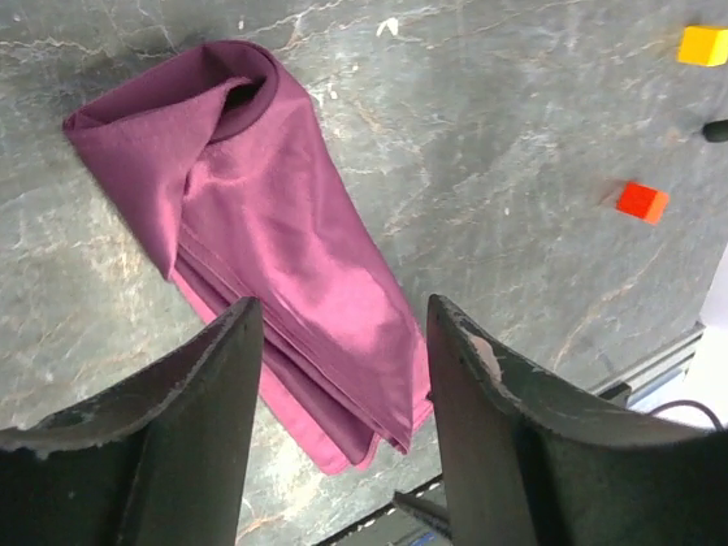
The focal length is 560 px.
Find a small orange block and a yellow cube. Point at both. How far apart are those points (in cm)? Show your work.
Small orange block: at (641, 202), depth ≈ 44.5 cm
Yellow cube: at (706, 39), depth ≈ 40.7 cm
Offset across the image ≈ 12.0 cm
Depth offset = 44.5 - 40.7 = 3.8 cm
Straight-line distance = sqrt(offset across the image^2 + depth offset^2) = sqrt(12.0^2 + 3.8^2) = 12.6 cm
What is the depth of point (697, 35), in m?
0.41
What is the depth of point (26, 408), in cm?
21.7
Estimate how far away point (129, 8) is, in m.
0.19
